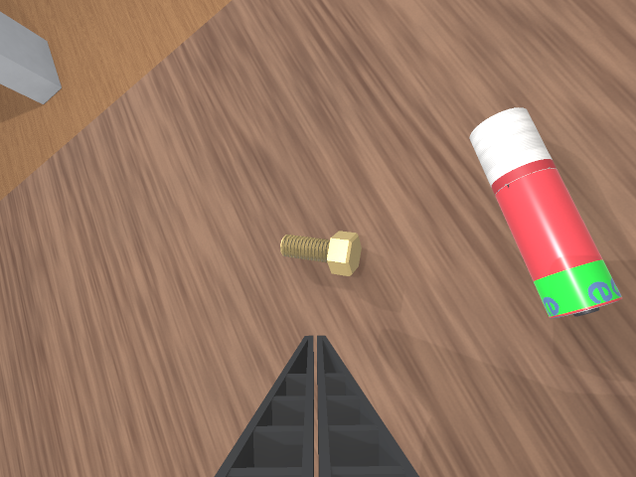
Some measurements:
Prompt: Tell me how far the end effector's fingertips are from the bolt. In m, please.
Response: 0.05 meters from the fingertips.

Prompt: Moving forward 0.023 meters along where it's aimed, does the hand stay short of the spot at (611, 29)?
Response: Yes.

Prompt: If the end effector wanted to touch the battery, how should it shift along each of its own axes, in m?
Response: I'd say 0.07 meters right, 0.04 meters up and 0.02 meters forward.

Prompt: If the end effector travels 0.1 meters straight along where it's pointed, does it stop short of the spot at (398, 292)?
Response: No.

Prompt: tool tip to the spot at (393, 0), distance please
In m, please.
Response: Something like 0.16 meters.

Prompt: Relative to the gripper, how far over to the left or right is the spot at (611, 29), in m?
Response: 0.11 meters right or so.

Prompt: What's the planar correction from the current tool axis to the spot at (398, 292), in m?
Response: 0.03 meters right and 0.00 meters up should do it.

